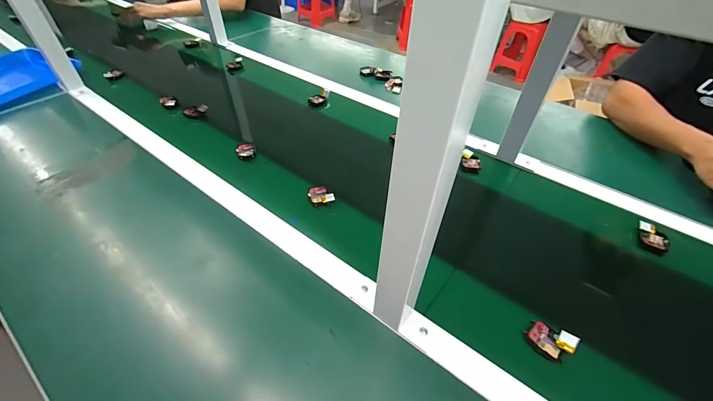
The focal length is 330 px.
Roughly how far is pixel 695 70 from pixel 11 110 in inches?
61.62

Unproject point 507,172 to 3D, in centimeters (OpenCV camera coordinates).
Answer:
(31.3, -5.9, 67.9)

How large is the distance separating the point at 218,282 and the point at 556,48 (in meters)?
0.884

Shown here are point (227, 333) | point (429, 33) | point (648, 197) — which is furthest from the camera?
point (227, 333)

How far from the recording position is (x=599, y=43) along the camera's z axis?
2.201m

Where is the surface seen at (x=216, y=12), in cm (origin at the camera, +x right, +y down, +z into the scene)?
(-43.1, -57.7, 99.9)

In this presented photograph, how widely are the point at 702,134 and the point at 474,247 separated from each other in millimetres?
484

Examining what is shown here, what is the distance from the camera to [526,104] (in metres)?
0.588

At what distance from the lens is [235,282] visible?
33.29 inches

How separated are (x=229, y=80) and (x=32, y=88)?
51.3cm

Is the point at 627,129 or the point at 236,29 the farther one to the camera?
the point at 236,29

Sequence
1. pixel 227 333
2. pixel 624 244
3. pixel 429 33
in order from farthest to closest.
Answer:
pixel 227 333, pixel 624 244, pixel 429 33

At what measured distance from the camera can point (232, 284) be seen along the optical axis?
0.847 m

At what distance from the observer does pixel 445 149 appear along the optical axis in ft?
0.711

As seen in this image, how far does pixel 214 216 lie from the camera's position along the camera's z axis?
825mm

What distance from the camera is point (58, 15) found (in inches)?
78.07

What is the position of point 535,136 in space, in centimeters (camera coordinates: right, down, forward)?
(43.8, -15.6, 79.8)

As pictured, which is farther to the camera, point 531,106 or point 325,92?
point 325,92

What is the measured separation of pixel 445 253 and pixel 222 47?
0.985 m

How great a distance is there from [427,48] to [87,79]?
0.995 meters

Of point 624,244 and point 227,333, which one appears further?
point 227,333

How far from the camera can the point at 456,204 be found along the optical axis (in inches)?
39.82

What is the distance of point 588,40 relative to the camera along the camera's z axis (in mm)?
2266
